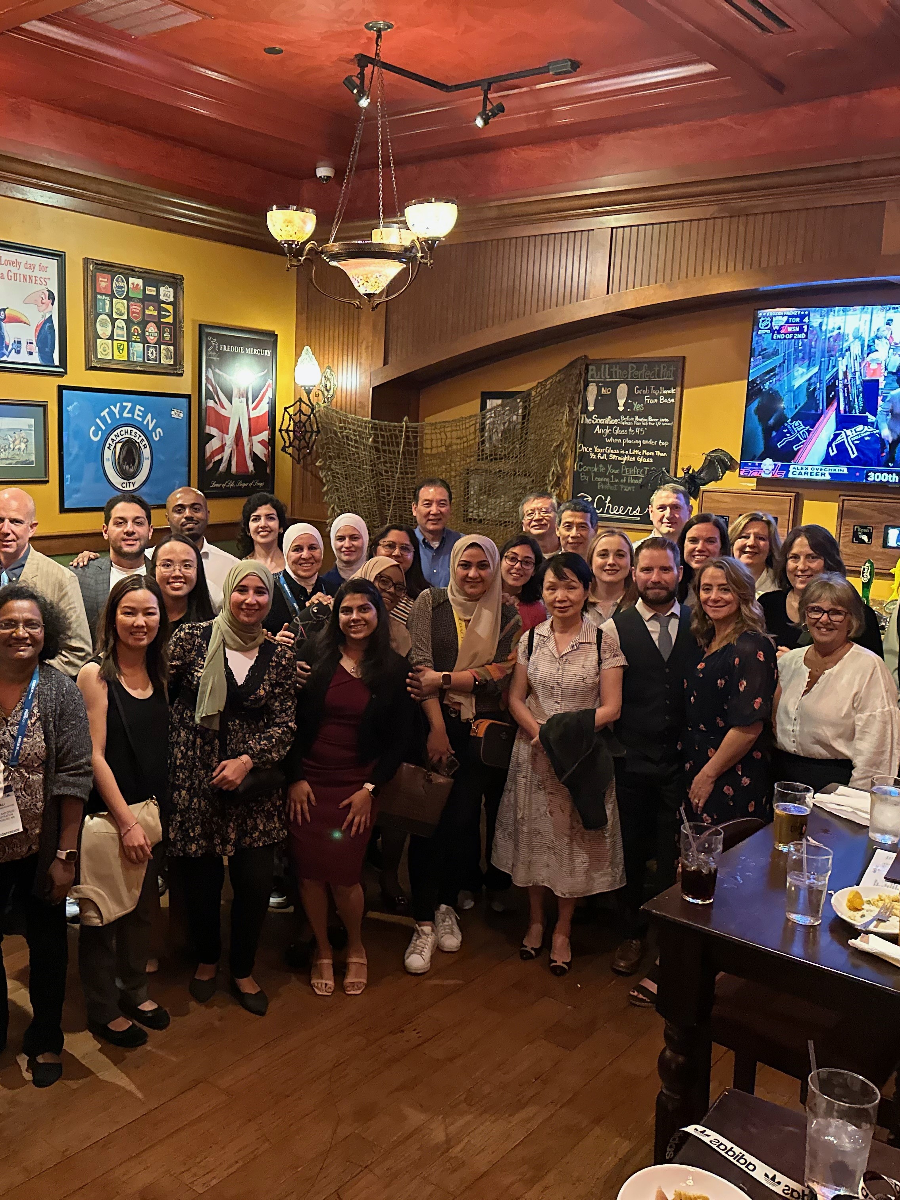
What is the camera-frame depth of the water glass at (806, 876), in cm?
238.9
